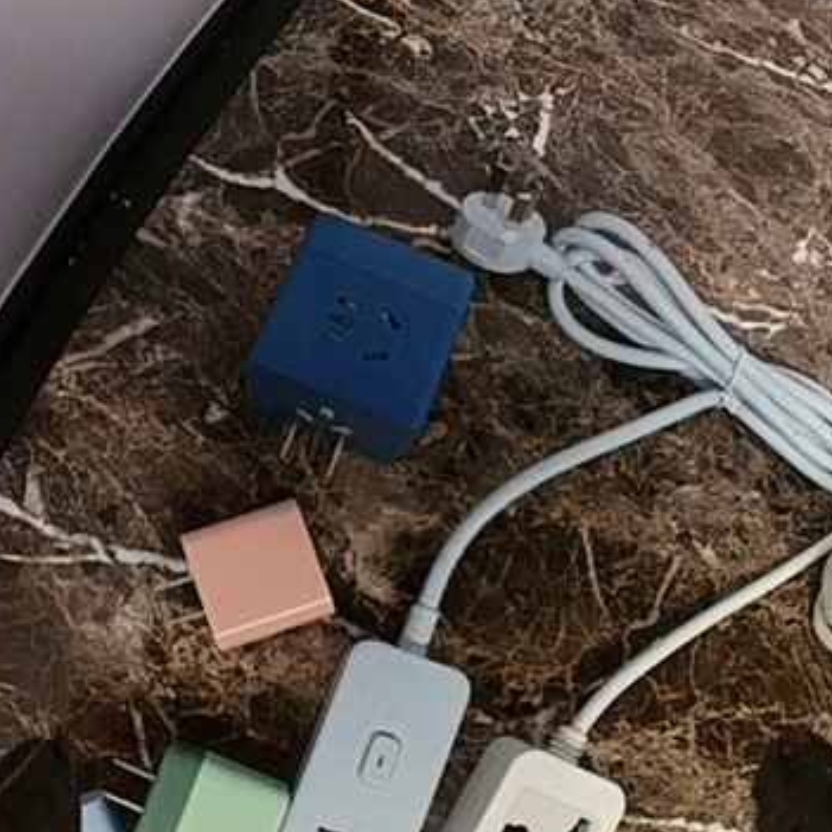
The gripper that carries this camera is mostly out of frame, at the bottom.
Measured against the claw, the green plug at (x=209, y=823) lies left.
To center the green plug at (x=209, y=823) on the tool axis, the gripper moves 6.8 cm to the left and 14.3 cm down.
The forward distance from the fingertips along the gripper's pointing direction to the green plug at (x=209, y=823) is 8.7 cm.
